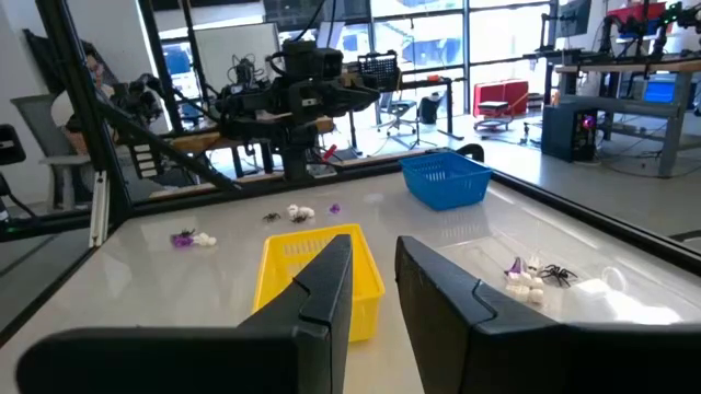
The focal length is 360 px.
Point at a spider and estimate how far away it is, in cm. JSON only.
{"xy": [553, 271], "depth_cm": 38.1}
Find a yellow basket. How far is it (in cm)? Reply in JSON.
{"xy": [290, 250], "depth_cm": 42.4}
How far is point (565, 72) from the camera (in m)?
3.083
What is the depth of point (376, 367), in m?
0.289
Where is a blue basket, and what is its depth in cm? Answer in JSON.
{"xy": [446, 180], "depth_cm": 55.3}
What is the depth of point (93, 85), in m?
0.638
